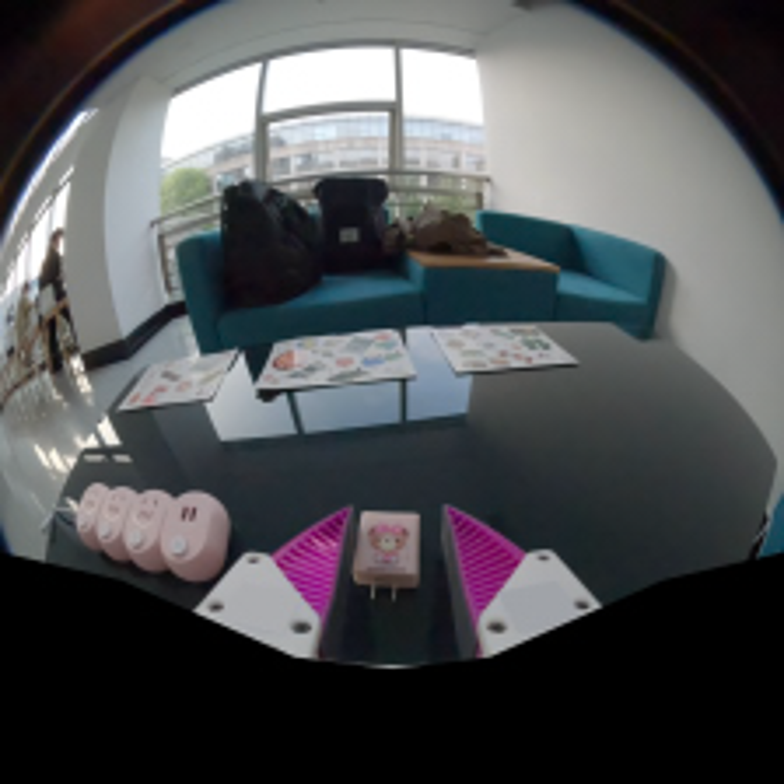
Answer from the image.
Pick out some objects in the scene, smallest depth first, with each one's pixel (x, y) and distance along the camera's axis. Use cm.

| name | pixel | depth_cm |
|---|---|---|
| pink charger | [194, 533] | 16.4 |
| sticker sheet | [194, 379] | 40.8 |
| sticker sheet | [379, 355] | 44.4 |
| sticker sheet | [516, 344] | 46.7 |
| black backpack | [271, 243] | 71.9 |
| teal sofa | [407, 295] | 82.8 |
| brown jacket | [435, 229] | 84.7 |
| black backpack | [355, 211] | 105.4 |
| teal sofa | [603, 278] | 119.4 |

